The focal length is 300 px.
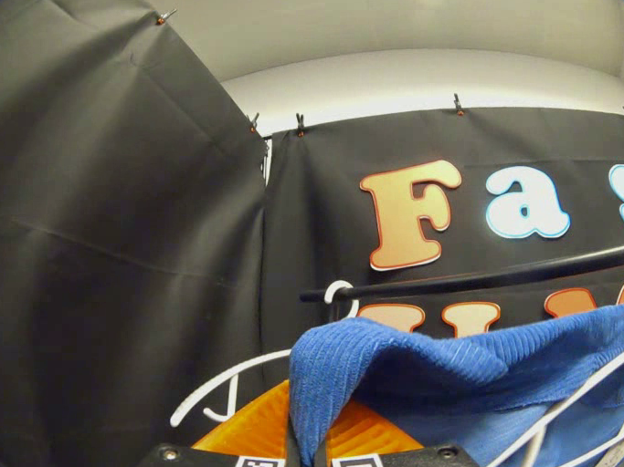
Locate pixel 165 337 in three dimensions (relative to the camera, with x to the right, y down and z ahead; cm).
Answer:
(-27.4, 22.2, 46.7)

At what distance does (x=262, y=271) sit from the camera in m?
0.80

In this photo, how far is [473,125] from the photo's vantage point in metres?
0.73

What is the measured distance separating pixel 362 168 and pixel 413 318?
48.7 cm

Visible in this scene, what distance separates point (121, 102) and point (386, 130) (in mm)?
737

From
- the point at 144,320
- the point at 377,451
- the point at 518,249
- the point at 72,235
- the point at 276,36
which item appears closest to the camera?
the point at 377,451

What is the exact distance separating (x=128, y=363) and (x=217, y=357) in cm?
23.4

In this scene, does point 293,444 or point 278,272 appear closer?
point 293,444

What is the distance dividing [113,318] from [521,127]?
1.13m

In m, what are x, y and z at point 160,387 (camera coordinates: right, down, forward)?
(-0.278, 0.319, 0.413)

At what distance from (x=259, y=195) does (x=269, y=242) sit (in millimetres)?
172

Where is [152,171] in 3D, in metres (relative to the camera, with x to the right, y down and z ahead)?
(-0.320, -0.144, 0.513)

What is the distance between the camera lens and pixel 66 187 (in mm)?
326

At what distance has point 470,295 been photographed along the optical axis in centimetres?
57.1

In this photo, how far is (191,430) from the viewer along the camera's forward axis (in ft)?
1.41

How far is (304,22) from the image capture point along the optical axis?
56.84 inches

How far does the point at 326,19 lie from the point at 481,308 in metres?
2.00

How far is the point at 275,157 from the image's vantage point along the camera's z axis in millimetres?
980

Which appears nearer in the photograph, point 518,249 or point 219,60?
point 518,249

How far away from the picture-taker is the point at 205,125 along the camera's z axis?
27.18 inches

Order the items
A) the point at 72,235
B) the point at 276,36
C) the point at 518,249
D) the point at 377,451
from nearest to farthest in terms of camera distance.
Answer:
1. the point at 377,451
2. the point at 72,235
3. the point at 518,249
4. the point at 276,36

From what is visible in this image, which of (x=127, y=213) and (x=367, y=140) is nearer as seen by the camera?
(x=127, y=213)

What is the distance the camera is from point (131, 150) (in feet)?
1.51
